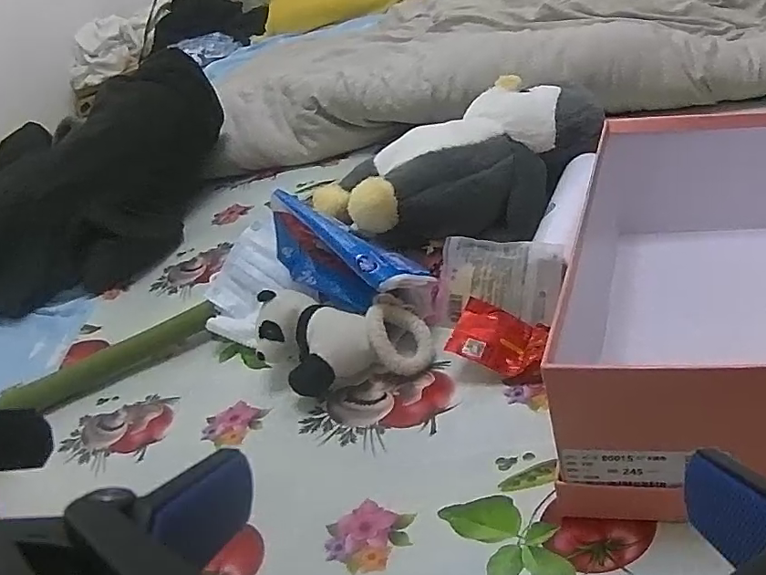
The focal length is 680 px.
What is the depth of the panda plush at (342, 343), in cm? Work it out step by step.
Physical span: about 14.7 cm
Edge pixels: (257, 343), (431, 343)
Span in the image = 431 - 257 = 174 px
Depth = focal length * physical span / span in the image = 680 * 14.7 / 174 = 57.4 cm
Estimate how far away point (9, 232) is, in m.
0.758
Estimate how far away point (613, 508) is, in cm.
37.9
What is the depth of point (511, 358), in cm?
51.4
